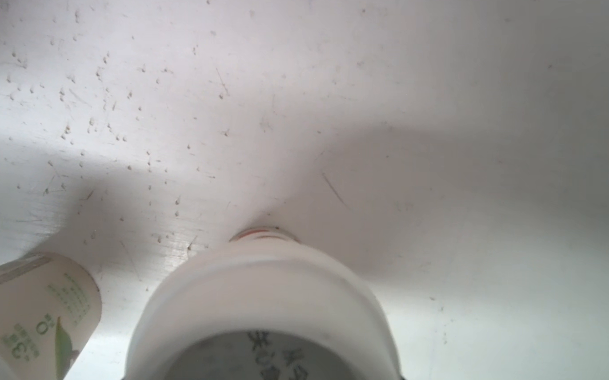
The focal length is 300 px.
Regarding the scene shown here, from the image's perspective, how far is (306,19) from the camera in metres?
0.124

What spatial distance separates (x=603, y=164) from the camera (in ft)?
0.510

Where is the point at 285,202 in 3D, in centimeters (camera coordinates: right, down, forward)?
(-1.0, 0.5, 13.5)

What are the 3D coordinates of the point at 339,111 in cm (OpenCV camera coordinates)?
(1.4, -3.1, 13.2)

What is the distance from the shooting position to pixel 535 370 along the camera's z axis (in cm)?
17.2

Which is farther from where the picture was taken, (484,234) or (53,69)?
(484,234)

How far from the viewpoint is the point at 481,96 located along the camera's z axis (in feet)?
0.463

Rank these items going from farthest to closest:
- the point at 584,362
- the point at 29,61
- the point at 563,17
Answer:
the point at 584,362, the point at 563,17, the point at 29,61

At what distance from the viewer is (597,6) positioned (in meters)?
0.142

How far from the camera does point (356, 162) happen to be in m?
0.137

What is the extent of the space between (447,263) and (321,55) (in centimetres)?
10.7

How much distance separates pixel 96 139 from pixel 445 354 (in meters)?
0.194

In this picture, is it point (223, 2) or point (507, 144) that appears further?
point (507, 144)

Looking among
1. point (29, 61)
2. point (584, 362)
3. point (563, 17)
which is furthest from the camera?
point (584, 362)

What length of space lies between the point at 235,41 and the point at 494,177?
0.412ft

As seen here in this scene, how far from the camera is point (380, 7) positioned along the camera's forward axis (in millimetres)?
128

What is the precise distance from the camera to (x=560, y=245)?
0.160 meters

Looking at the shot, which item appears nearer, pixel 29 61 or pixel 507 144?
pixel 29 61

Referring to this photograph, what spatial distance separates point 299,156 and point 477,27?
0.279 feet

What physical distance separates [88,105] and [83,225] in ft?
0.162

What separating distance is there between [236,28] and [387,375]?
120 millimetres

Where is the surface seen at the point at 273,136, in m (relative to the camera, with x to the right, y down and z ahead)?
(-0.014, -0.021, 0.129)

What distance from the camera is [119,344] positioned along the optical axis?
134 mm
